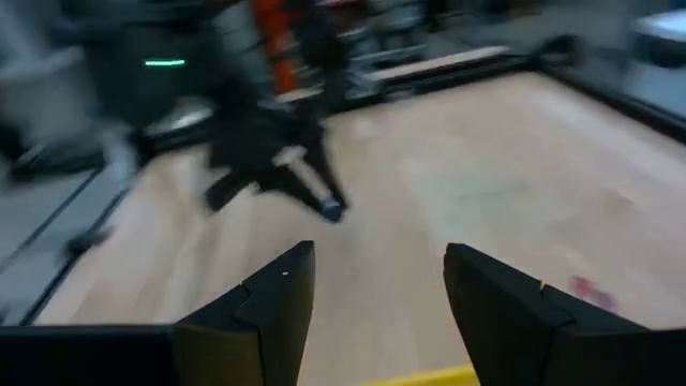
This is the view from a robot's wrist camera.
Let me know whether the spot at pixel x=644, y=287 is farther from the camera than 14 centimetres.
Yep.
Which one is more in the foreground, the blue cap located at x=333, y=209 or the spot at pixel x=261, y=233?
blue cap located at x=333, y=209
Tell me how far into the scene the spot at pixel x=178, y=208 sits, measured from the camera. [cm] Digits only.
48
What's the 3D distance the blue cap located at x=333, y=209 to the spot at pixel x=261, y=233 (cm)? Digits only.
11
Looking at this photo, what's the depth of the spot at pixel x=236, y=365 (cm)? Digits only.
5
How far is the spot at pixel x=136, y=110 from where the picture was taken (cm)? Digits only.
23
